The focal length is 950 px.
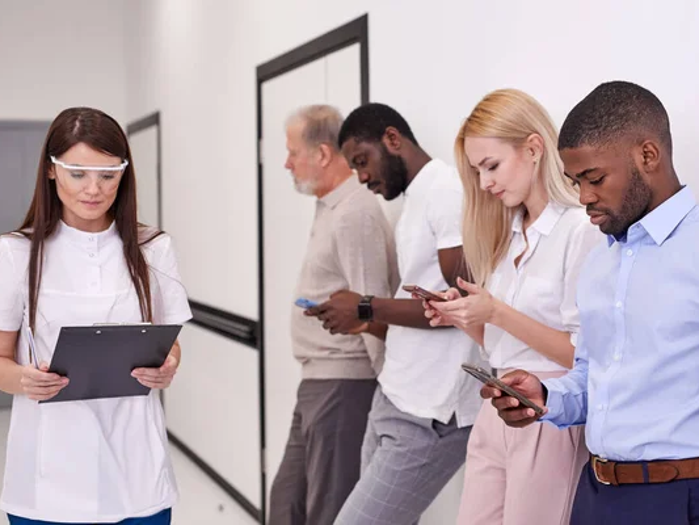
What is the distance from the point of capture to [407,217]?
2751mm

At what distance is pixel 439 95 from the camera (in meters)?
3.01

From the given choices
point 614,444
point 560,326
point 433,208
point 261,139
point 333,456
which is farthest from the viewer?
point 261,139

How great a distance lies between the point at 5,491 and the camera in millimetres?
2164

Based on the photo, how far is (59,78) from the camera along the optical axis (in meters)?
7.17

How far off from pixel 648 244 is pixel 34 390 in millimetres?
1307

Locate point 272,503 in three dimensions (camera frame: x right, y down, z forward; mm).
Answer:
(-274, 853, 3361)

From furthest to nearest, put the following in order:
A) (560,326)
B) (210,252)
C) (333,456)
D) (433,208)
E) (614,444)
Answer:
(210,252) > (333,456) > (433,208) > (560,326) > (614,444)

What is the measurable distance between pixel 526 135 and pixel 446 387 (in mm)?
820

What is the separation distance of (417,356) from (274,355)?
180 cm

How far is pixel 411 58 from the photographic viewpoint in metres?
3.17

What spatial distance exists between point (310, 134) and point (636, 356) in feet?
6.00

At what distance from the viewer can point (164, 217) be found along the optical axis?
255 inches

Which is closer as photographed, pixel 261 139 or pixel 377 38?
pixel 377 38

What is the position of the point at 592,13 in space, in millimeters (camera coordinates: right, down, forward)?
(584, -598, 2276)

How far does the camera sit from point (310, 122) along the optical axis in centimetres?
328

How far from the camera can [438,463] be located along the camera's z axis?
8.83ft

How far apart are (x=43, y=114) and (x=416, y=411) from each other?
17.5 feet

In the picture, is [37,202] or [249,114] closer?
[37,202]

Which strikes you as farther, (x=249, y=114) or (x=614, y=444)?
(x=249, y=114)

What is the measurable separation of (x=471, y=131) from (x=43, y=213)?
39.7 inches

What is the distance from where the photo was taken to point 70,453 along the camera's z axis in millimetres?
2157

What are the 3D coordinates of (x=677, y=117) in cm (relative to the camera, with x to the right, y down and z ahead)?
(70, -31, 201)
